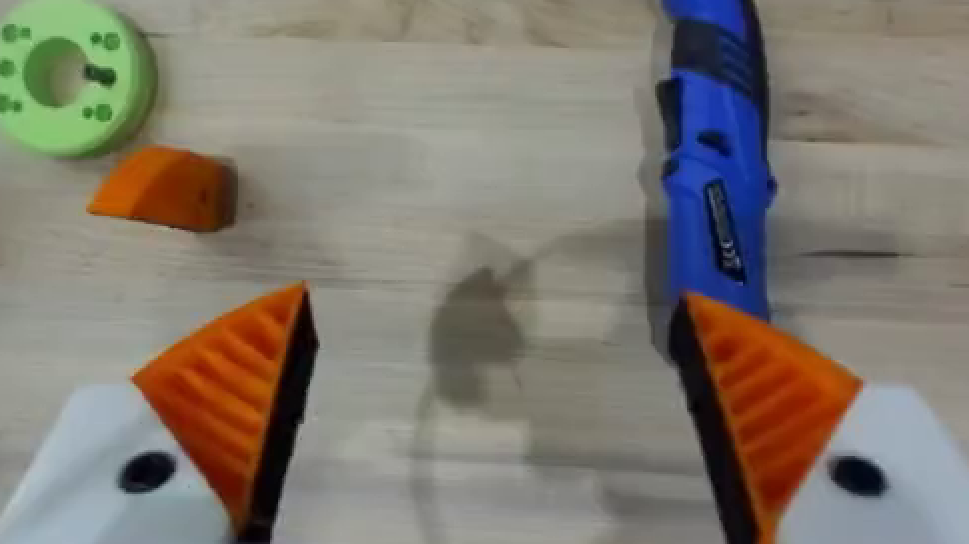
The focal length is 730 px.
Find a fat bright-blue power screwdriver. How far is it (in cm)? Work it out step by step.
Location: (715, 129)
Endpoints: (666, 146), (766, 141)
Size in the image = √((766 − 666)² + (146 − 141)²) = 100 px
True size ≈ 4.7 cm
Depth = focal length × true size / size in the image = 730 × 4.7 / 100 = 34.3 cm
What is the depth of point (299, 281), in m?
0.405
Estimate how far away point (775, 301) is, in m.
0.387
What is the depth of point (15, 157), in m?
0.416
